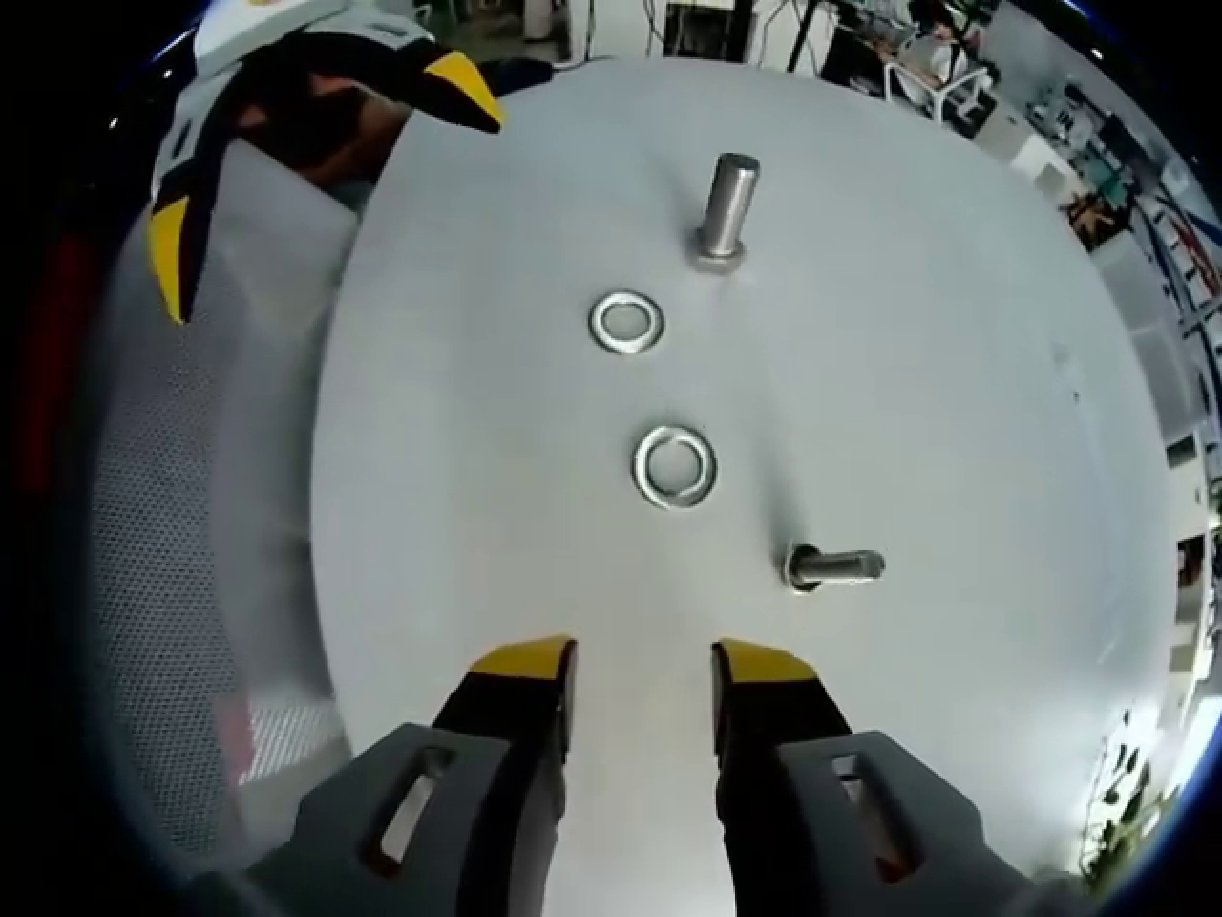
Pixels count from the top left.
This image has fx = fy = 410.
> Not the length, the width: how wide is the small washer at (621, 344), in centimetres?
Just about 3cm.
